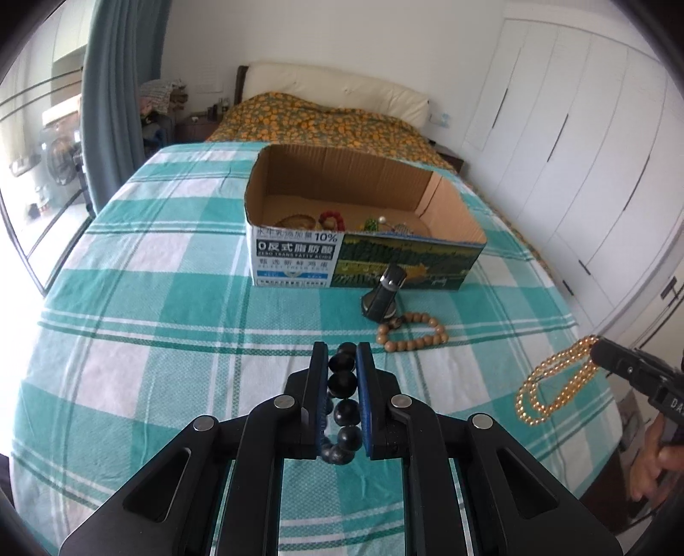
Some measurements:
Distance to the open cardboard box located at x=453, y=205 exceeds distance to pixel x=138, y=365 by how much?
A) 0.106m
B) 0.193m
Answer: B) 0.193m
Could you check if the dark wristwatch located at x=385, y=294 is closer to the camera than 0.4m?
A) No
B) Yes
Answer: B) Yes
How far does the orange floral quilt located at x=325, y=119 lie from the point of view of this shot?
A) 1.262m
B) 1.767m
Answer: B) 1.767m
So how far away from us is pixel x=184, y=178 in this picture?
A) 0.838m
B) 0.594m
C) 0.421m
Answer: C) 0.421m
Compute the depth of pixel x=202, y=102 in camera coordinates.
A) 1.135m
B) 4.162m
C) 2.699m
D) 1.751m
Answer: D) 1.751m
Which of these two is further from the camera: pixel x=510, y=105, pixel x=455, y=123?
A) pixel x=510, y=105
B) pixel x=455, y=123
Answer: B) pixel x=455, y=123
